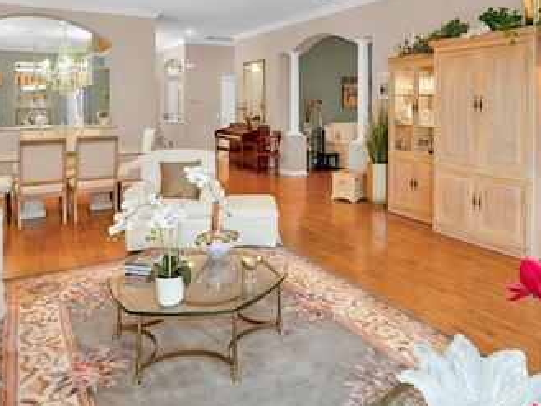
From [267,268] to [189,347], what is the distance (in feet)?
2.09

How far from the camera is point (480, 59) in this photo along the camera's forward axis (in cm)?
503

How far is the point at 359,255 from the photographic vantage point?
4.95m

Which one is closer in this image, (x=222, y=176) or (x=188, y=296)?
(x=188, y=296)

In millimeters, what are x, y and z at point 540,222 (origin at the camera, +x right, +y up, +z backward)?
(2404, -173, -4699)

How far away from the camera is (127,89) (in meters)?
8.35

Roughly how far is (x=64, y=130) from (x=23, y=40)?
5.42 meters

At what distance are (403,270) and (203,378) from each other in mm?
2304

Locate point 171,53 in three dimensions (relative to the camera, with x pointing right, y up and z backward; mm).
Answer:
(-2434, 3712, -13141)

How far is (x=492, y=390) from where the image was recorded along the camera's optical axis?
4.09ft

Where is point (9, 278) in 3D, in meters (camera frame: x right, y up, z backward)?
(-2.09, -0.60, -4.34)

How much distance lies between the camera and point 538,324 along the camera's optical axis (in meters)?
3.34

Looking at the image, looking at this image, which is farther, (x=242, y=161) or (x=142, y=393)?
(x=242, y=161)

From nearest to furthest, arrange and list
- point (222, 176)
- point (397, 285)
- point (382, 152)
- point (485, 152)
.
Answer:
point (397, 285) < point (485, 152) < point (382, 152) < point (222, 176)

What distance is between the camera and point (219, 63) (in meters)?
12.4

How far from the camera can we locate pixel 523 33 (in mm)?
4581

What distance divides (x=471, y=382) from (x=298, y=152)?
29.2ft

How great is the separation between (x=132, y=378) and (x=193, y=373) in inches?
11.9

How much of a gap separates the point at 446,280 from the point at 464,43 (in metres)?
2.45

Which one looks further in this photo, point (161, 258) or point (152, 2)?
point (152, 2)

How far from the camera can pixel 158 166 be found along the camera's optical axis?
5382 millimetres

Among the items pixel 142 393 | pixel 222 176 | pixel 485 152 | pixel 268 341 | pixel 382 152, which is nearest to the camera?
pixel 142 393

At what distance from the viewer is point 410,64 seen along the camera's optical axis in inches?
248
